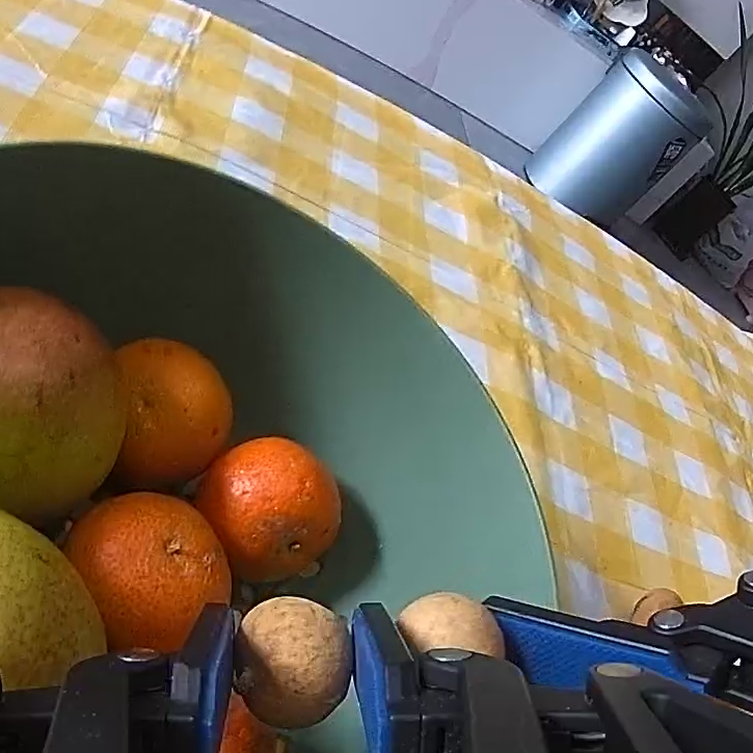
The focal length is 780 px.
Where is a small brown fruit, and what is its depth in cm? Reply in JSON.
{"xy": [295, 643], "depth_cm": 13.7}
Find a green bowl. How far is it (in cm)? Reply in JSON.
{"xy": [329, 357], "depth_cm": 24.0}
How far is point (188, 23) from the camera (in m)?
0.422
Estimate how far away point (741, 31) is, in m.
1.638
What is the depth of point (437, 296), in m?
0.390
